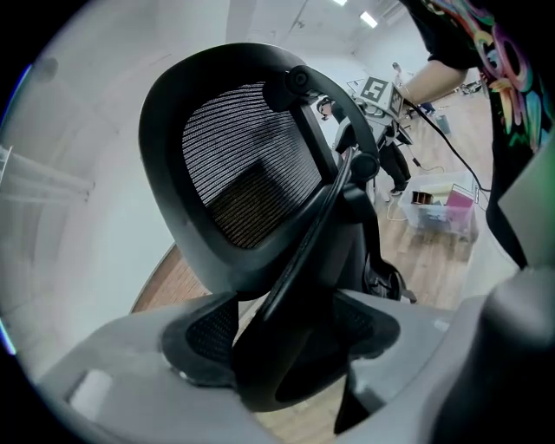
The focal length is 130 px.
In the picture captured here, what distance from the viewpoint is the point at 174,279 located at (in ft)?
3.575

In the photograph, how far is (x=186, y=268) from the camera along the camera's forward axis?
1137mm

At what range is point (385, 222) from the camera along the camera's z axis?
1.153 metres

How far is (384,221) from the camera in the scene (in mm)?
1170

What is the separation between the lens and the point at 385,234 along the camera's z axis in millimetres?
1072

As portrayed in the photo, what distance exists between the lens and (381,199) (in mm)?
1395

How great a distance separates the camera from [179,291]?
1113mm

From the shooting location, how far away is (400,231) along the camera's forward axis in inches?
37.69
